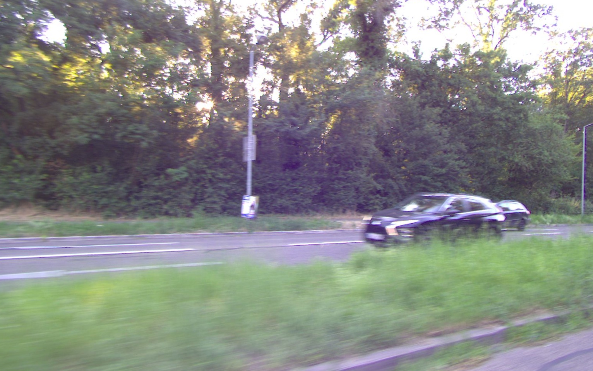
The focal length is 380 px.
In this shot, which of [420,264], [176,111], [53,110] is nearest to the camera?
[420,264]

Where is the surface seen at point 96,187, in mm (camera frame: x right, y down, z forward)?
(-8607, 71, 16257)

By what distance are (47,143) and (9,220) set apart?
4.91 meters

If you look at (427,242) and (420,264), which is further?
(427,242)

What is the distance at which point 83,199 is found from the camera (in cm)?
1634

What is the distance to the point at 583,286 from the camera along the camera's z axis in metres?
5.67

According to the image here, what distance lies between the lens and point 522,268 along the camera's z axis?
5930 millimetres

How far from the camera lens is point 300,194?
22.0 m

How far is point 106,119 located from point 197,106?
4.71 meters

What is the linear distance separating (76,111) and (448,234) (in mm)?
14518

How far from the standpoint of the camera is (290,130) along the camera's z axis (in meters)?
18.7

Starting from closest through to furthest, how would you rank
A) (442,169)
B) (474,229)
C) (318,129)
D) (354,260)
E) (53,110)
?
(354,260) → (474,229) → (53,110) → (318,129) → (442,169)

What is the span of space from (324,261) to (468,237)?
2.90 m

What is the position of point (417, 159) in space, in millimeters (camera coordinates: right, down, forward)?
(8012, -1610, 25338)

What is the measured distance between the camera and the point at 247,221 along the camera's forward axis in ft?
49.6

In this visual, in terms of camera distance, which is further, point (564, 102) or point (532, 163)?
point (564, 102)

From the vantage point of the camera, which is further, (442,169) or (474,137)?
(474,137)

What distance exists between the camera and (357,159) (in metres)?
24.4

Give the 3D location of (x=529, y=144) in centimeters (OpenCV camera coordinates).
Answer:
(1767, -298, 2929)

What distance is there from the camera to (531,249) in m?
7.29

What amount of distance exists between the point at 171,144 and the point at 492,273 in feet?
57.6

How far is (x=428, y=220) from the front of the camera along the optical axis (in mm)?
8129

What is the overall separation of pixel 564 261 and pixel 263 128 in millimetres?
14011
